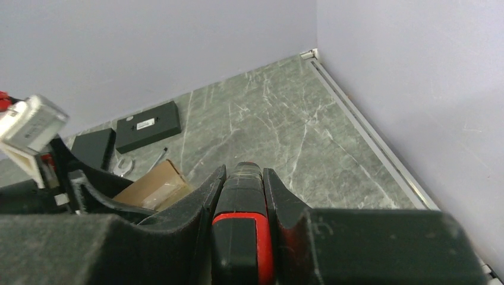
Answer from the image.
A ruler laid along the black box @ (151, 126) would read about 16 cm.
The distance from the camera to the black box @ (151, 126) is 64 cm.
